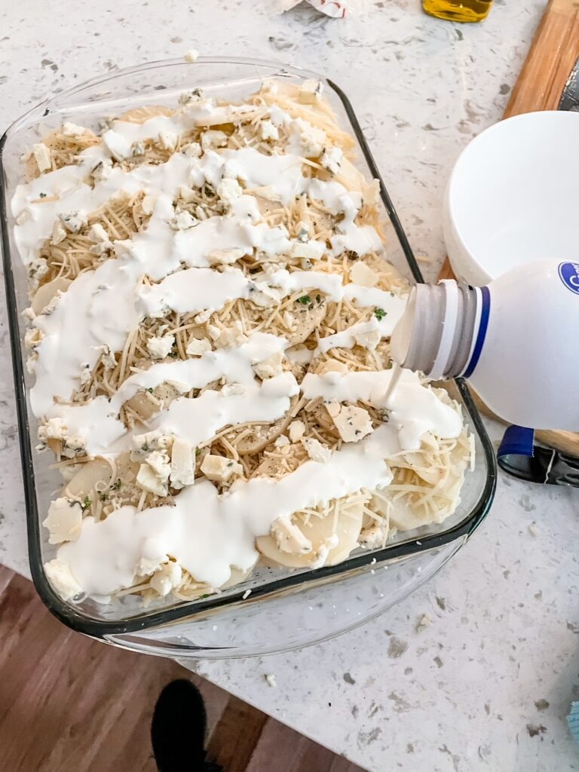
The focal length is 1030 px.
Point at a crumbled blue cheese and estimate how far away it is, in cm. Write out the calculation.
Pixel: (63, 520)
Opposite edges: (58, 543), (68, 499)
Size in the image = √((68 - 58)² + (543 - 499)²) = 45 px
Actual size ≈ 2.3 cm
Depth = focal length × actual size / size in the image = 1030 × 2.3 / 45 = 52.6 cm
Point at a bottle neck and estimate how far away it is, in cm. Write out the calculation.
Pixel: (442, 329)
Opposite edges: (409, 369), (477, 287)
Size in the image = √((477 - 409)² + (369 - 287)²) = 107 px
Actual size ≈ 4.5 cm
Depth = focal length × actual size / size in the image = 1030 × 4.5 / 107 = 43.3 cm
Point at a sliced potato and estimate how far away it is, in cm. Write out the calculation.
Pixel: (318, 538)
Opposite edges: (264, 556), (361, 523)
Size in the image = √((361 - 264)² + (556 - 523)²) = 102 px
Actual size ≈ 5.0 cm
Depth = focal length × actual size / size in the image = 1030 × 5.0 / 102 = 50.5 cm
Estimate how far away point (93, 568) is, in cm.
49.7
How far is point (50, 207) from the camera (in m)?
0.605
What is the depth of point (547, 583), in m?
0.579
